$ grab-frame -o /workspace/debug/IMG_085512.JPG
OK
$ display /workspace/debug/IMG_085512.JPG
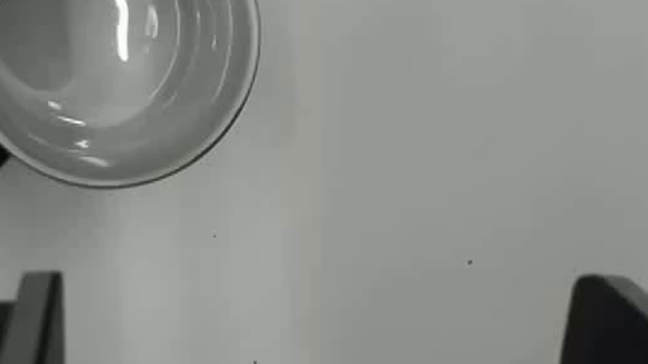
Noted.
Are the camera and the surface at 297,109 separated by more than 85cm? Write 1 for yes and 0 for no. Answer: 0
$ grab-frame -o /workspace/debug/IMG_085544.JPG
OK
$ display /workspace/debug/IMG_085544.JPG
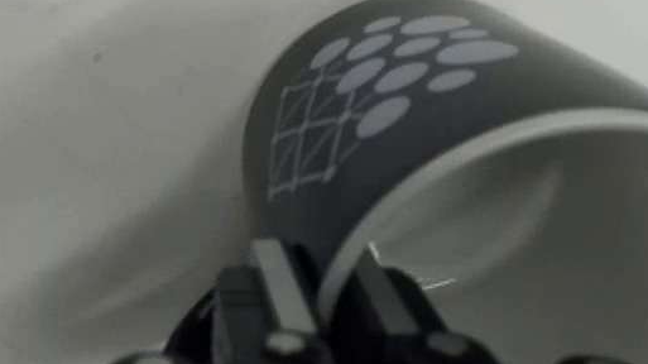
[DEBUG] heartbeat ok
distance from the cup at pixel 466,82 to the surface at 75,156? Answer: 11.8cm.
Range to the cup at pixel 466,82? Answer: 16.8cm.
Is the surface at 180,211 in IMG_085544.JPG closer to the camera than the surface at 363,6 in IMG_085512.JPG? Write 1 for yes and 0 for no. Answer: 1
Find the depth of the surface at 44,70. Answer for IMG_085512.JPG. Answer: 33.0cm.
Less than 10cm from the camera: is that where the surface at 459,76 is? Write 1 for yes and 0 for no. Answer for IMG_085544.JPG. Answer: 0
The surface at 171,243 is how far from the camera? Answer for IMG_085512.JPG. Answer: 35.4cm.
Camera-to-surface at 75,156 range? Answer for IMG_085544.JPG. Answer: 24.3cm.
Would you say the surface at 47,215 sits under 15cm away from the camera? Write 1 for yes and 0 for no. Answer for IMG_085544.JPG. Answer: 0
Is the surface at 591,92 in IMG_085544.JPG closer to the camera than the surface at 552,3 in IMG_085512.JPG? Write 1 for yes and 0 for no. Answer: 1
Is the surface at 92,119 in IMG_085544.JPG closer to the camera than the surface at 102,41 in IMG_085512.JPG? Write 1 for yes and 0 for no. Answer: 1
